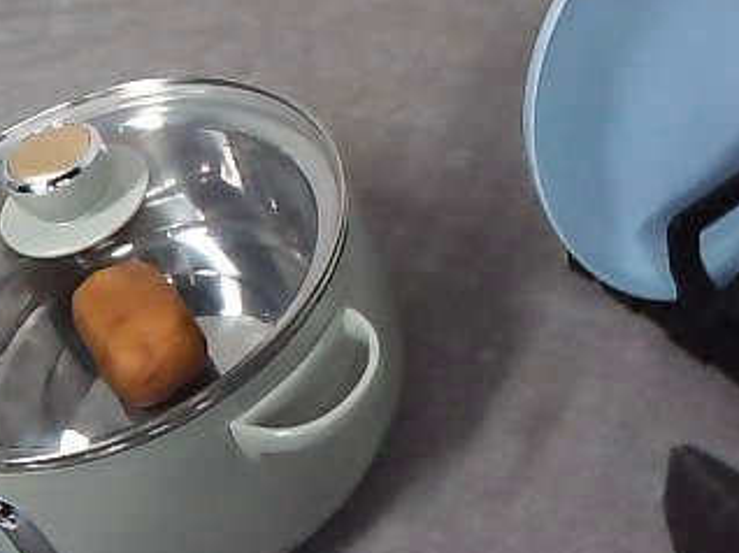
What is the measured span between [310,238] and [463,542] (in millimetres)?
157

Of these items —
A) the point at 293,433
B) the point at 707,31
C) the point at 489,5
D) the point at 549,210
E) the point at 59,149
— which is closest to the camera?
the point at 293,433

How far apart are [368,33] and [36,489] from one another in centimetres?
48.5

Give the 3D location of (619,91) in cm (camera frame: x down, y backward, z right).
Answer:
(-8.9, -51.4, 11.9)

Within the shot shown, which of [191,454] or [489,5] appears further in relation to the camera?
[489,5]

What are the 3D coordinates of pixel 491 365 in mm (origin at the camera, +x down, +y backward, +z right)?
(46, -558, 63)

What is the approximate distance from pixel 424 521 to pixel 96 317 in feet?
0.605

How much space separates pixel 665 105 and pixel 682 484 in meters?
0.447

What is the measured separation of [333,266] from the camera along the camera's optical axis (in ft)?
1.447

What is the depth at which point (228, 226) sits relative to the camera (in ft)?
1.837

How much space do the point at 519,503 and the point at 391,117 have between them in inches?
12.17

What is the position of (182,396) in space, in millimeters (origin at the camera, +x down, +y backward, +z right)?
(58, -505, -90)

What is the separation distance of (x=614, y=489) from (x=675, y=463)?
1.302ft

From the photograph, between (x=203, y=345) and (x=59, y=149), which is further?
(x=203, y=345)

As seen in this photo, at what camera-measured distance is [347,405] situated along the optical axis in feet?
1.328

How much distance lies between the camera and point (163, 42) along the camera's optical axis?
845 millimetres

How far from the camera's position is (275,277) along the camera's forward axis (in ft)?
1.858

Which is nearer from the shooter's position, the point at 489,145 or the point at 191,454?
the point at 191,454

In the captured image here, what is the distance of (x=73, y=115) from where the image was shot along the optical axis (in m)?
0.556

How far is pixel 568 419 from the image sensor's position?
1.727 feet

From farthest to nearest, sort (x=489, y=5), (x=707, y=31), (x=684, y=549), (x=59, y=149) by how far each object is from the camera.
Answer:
(x=489, y=5) → (x=707, y=31) → (x=59, y=149) → (x=684, y=549)

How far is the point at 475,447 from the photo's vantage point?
1.725ft

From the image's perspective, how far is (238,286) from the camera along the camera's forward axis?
57.8 centimetres
